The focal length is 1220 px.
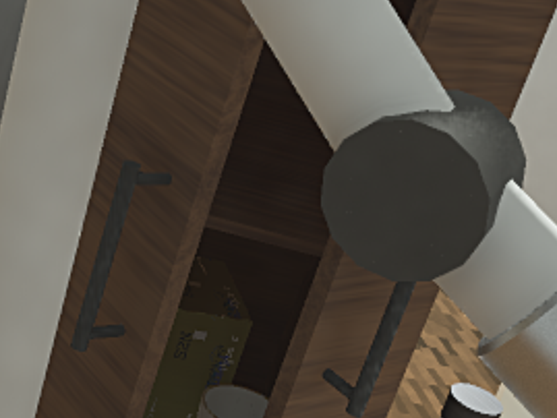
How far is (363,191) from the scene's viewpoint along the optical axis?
1.793 feet

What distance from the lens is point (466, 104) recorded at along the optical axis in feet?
1.905

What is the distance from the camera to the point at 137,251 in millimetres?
770

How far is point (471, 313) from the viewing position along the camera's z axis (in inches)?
22.18

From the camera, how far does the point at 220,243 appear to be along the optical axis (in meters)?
1.192

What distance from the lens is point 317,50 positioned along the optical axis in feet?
1.801

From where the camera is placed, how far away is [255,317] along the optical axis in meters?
1.227

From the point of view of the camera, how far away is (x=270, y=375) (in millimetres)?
1244

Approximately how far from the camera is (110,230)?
2.402ft
